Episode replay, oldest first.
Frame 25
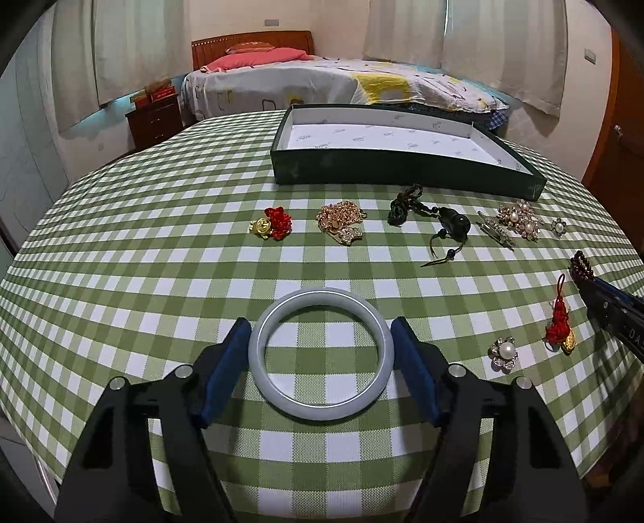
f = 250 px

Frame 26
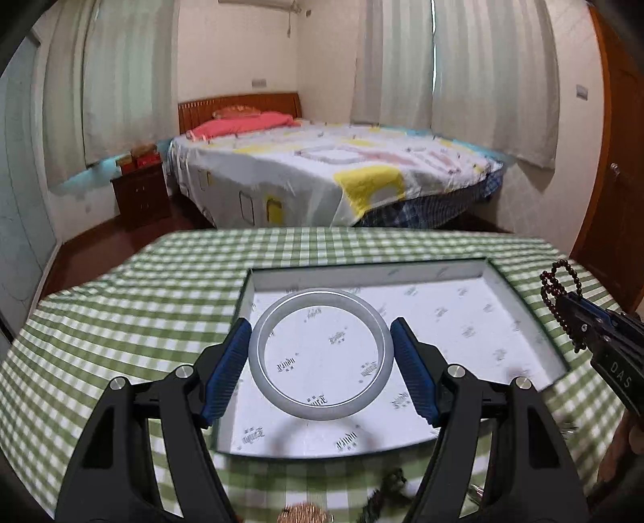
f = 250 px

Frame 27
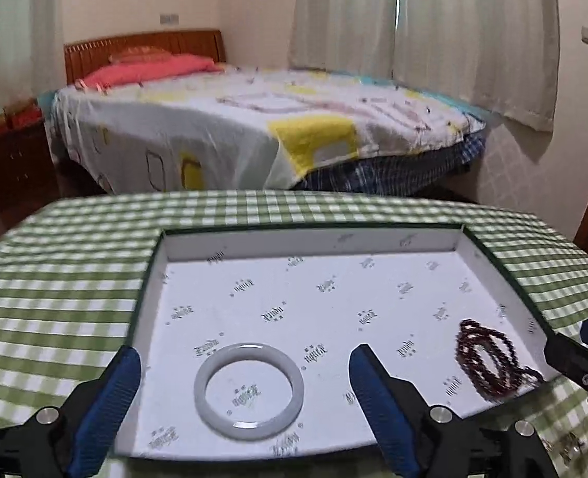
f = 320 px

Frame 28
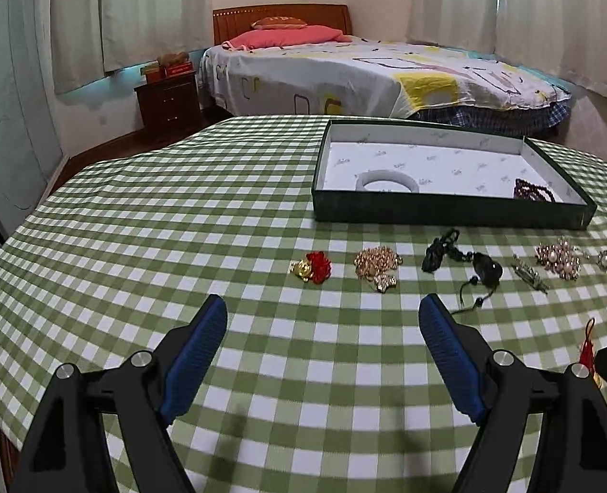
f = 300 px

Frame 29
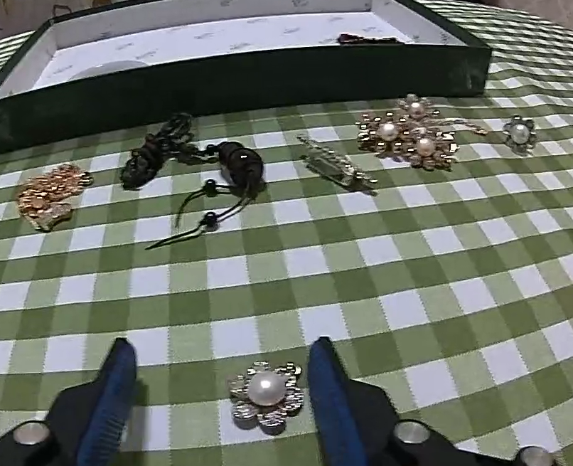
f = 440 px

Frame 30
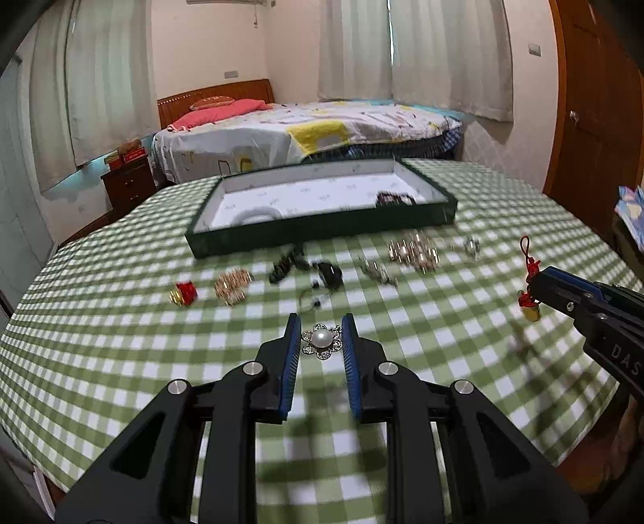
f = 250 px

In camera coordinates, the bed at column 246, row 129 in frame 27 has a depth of 51 cm.
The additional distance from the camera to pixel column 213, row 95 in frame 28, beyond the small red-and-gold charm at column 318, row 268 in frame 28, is 161 cm.
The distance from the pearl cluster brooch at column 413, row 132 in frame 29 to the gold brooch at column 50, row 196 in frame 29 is 18 cm.
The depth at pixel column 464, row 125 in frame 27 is 124 cm.
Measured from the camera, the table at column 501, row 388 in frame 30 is 12 cm away.
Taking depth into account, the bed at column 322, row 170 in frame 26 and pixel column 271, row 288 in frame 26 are 33 cm apart.
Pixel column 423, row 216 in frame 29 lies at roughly 18 cm from the camera.
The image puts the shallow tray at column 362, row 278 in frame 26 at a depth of 30 cm.
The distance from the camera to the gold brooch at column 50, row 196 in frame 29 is 19 cm.
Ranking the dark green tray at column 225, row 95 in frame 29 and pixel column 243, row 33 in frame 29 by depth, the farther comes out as pixel column 243, row 33 in frame 29.
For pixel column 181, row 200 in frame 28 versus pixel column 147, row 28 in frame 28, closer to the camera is pixel column 181, row 200 in frame 28.
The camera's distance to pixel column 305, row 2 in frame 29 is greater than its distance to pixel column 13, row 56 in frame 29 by 13 cm.
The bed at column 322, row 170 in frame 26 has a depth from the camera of 52 cm.
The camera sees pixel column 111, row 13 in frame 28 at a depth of 129 cm.
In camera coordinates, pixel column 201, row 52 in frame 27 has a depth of 233 cm.
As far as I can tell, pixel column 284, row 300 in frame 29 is 15 cm from the camera.
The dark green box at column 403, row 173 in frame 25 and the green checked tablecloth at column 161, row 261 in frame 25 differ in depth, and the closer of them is the green checked tablecloth.
